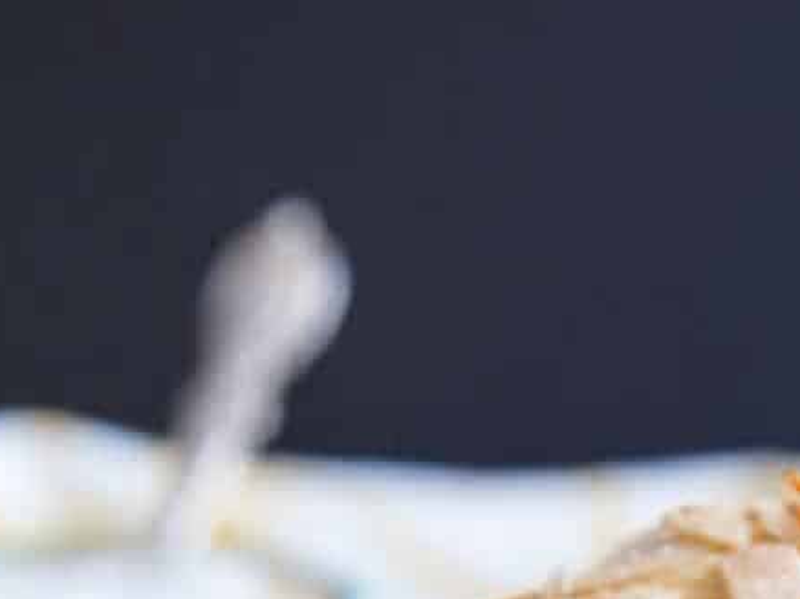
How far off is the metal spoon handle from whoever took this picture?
approx. 0.59m
